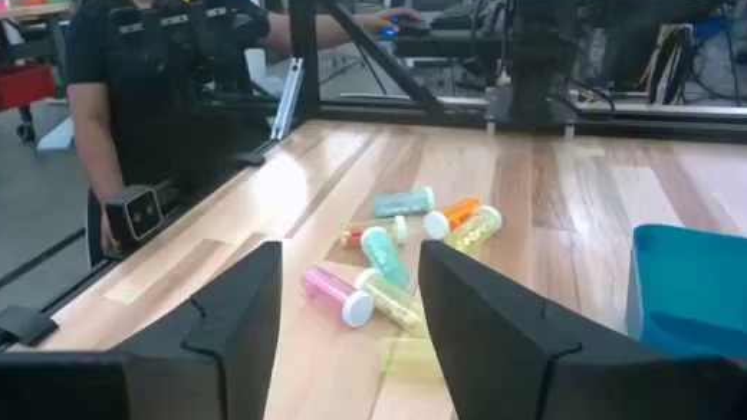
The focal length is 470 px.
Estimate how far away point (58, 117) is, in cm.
359.0
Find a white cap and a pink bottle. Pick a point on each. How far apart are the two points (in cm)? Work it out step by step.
White cap: at (358, 304), depth ≈ 34.2 cm
Pink bottle: at (326, 289), depth ≈ 36.9 cm
Gap in the image plane ≈ 2.2 cm
Depth gap = 36.9 − 34.2 = 2.7 cm
Distance = √(gap in the image plane² + depth gap²) = √(2.2² + 2.7²) = 3.5 cm
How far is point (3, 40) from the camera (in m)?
2.99
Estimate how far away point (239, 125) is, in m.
0.91
